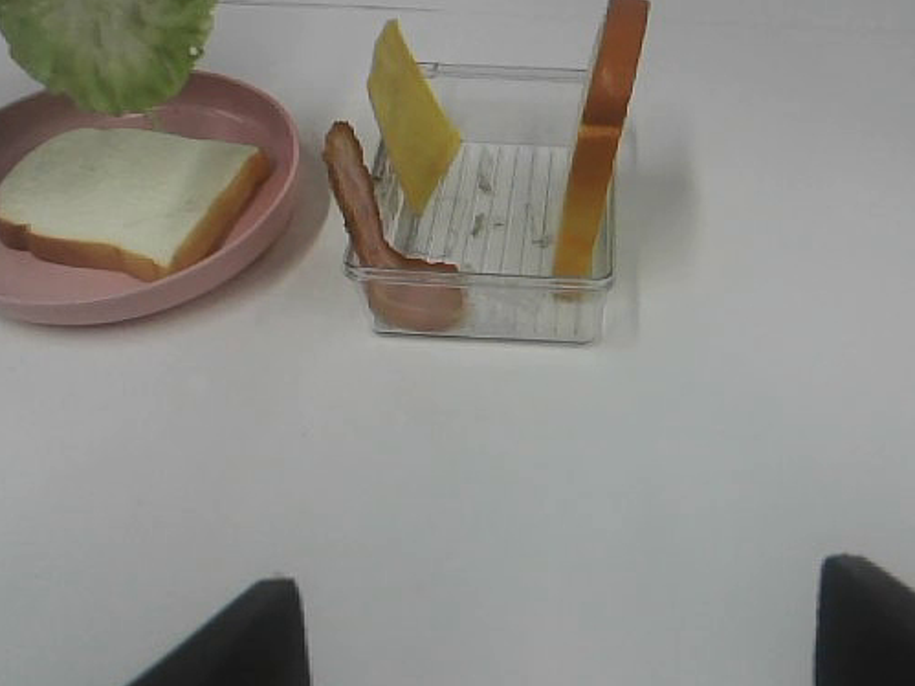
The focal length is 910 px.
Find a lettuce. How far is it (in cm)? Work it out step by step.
Position in the image: (118, 48)
Edge pixels: (10, 49), (202, 49)
Apparent size = 202 − 10 = 192 px
Physical size ≈ 9.2 cm
Distance from the camera = focal length × physical size / apparent size = 910 × 9.2 / 192 = 43.6 cm
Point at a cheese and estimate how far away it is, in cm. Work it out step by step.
Position in the image: (420, 136)
Edge pixels: (380, 34), (438, 183)
Apparent size = √((438 − 380)² + (183 − 34)²) = 160 px
Physical size ≈ 8.8 cm
Distance from the camera = focal length × physical size / apparent size = 910 × 8.8 / 160 = 50.1 cm
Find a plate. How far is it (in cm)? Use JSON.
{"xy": [28, 288], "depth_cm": 48.9}
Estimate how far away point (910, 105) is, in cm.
61.5
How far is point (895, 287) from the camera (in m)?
0.504
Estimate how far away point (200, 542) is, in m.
0.399
